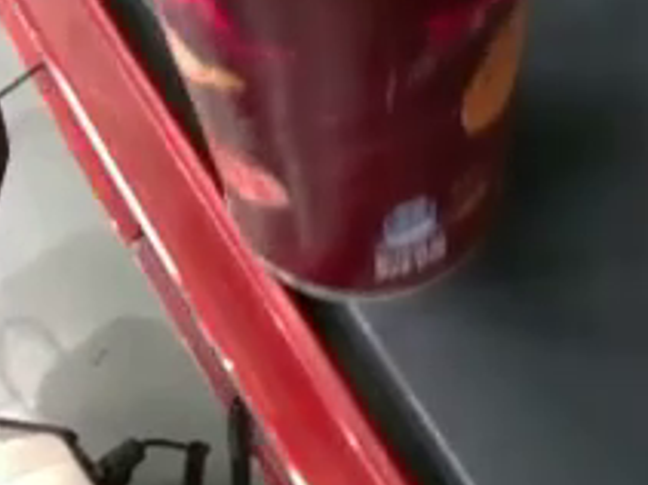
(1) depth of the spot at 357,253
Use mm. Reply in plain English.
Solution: The estimated depth of the spot at 357,253 from the camera is 200 millimeters.
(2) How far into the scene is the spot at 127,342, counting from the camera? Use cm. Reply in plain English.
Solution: The depth of the spot at 127,342 is 118.5 centimeters.
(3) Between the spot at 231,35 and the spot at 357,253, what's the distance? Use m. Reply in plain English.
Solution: The distance from the spot at 231,35 to the spot at 357,253 is 0.067 meters.
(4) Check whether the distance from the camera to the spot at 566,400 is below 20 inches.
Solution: yes
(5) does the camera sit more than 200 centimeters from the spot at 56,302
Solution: no
